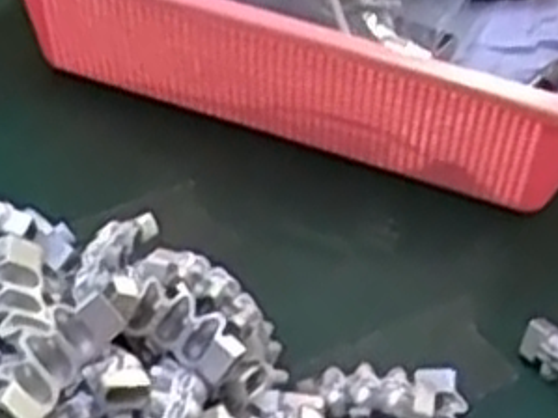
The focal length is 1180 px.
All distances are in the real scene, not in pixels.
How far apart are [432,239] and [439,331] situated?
0.04m

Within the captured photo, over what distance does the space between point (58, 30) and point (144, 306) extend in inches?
7.85

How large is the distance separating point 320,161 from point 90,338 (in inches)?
7.61

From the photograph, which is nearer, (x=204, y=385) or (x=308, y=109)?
(x=204, y=385)

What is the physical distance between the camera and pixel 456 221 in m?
0.50

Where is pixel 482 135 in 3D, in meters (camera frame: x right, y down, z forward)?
(0.081, -0.030, 0.471)

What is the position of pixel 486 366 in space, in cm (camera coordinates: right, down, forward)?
(7.8, 5.9, 44.9)

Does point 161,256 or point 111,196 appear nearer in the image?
point 161,256

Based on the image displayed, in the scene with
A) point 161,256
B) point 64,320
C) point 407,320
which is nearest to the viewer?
point 64,320

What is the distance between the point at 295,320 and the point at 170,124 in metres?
0.12

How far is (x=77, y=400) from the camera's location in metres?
0.35

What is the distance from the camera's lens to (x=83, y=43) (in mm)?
528

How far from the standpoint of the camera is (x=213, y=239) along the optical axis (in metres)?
0.49

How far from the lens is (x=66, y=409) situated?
0.35 meters

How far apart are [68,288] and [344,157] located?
170 millimetres

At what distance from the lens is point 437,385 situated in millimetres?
420

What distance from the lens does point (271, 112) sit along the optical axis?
0.52 meters

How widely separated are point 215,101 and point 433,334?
144mm

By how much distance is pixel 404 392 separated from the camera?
1.342ft

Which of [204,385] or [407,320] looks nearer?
[204,385]

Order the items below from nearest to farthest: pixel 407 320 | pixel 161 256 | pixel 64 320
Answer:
pixel 64 320 < pixel 161 256 < pixel 407 320

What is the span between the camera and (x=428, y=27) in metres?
0.55

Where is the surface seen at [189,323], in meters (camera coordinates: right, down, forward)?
(-0.028, 0.036, 0.374)
